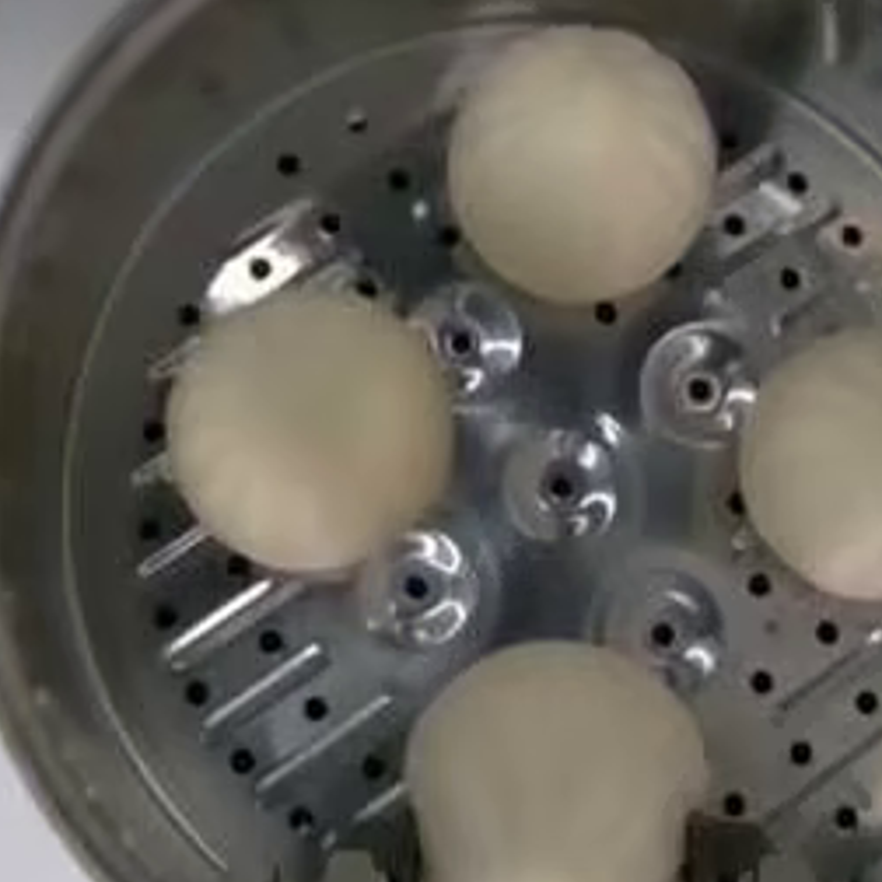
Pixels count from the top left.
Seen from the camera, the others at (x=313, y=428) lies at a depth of 29 cm.
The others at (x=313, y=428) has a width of 7 cm.
